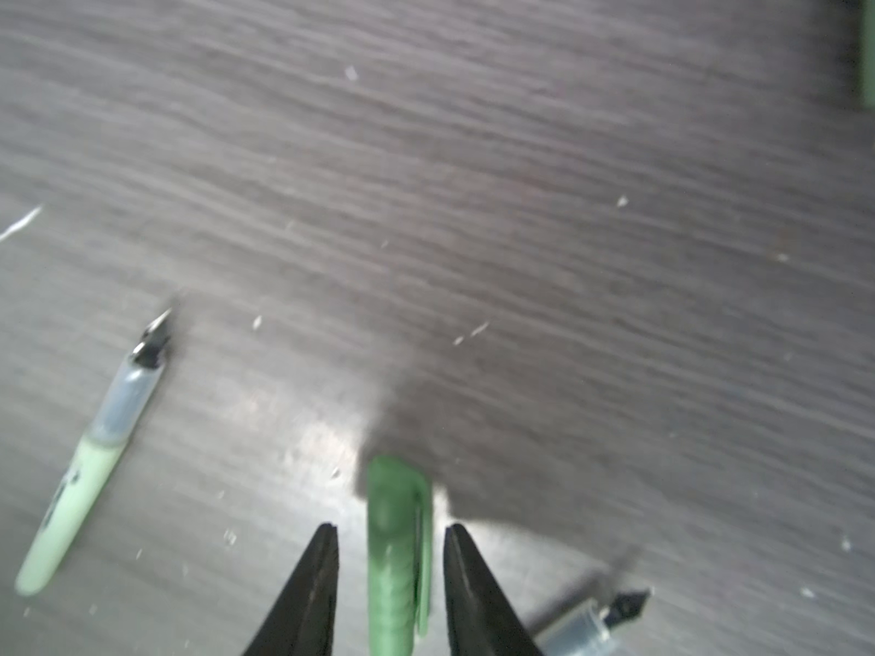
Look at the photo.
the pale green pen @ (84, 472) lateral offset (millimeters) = left by 95
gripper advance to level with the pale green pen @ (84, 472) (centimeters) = 2.3
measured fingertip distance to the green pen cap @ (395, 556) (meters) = 0.005
